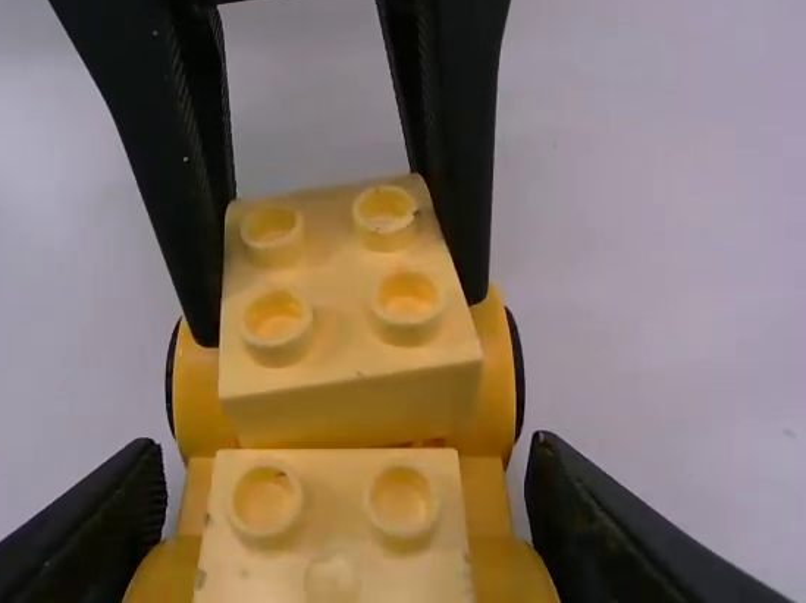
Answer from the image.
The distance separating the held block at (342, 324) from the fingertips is 34 millimeters.
